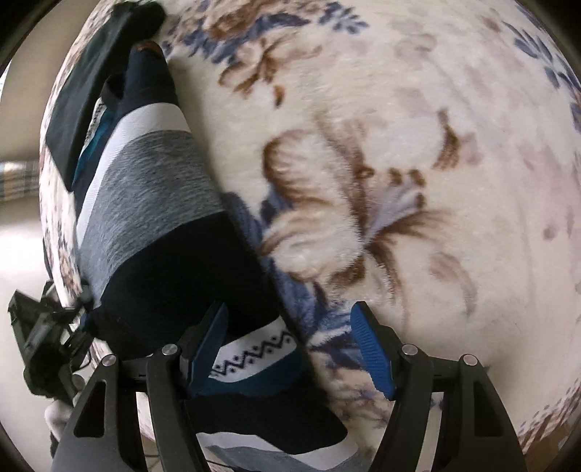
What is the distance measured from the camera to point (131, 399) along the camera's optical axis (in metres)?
0.059

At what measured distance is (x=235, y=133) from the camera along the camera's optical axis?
0.148m

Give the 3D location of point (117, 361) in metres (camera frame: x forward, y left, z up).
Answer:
(0.063, 0.073, -0.049)

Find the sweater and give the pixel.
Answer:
(152, 188)

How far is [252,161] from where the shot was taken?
0.147 metres

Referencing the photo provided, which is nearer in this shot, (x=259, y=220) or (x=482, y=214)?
(x=482, y=214)

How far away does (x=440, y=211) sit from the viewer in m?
0.107

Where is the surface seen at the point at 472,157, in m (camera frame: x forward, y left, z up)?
(0.091, -0.105, 0.051)

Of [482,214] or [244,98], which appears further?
[244,98]

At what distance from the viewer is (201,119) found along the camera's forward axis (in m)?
0.157

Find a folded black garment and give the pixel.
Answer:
(84, 90)

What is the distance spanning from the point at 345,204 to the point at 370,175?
23 millimetres

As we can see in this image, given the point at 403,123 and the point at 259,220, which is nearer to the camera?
the point at 403,123

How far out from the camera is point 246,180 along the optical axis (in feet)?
0.497

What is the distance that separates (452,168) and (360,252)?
7.8 cm

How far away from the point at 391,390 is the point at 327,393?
0.112 meters

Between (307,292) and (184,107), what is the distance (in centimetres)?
19.5

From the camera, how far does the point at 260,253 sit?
0.157 metres

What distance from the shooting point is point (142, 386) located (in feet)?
0.198
